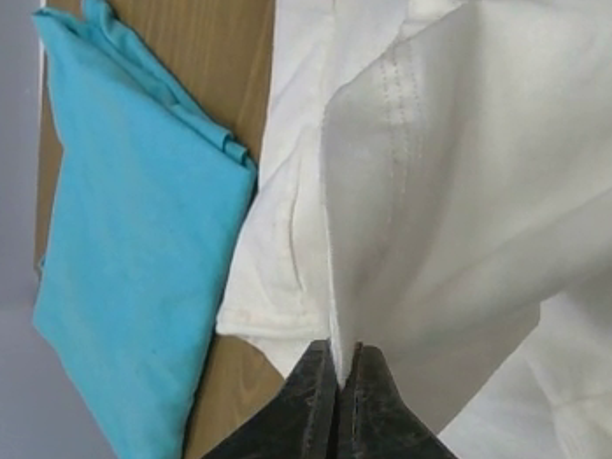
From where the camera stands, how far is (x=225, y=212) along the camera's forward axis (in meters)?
0.346

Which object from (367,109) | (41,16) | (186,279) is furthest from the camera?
(41,16)

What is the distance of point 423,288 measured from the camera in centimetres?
15.7

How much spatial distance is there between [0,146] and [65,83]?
0.594 feet

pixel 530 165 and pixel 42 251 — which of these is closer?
pixel 530 165

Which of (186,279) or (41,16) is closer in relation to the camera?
(186,279)

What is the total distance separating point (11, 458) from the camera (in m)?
0.536

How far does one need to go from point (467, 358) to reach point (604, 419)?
0.062m

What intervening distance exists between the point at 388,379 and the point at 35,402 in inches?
21.36

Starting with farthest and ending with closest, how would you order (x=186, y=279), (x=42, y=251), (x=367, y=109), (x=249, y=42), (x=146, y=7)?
(x=42, y=251) > (x=146, y=7) > (x=186, y=279) > (x=249, y=42) > (x=367, y=109)

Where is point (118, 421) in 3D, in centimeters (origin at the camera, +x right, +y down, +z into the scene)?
(-12.3, 12.7, 45.7)

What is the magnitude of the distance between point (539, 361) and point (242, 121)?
0.637 feet

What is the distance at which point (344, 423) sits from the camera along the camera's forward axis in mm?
95

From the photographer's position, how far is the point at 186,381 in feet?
1.327

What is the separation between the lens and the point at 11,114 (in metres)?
0.580

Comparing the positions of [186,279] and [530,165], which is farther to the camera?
[186,279]

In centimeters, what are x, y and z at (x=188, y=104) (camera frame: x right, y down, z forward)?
(-6.0, -6.5, 37.1)

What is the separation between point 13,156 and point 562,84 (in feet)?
1.744

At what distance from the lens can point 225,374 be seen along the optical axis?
15.54 inches

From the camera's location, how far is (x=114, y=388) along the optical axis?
1.486 ft

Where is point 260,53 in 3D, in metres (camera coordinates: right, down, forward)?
(-0.020, -0.081, 0.326)

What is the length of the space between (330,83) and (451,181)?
11.2cm

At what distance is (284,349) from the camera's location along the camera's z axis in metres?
0.326
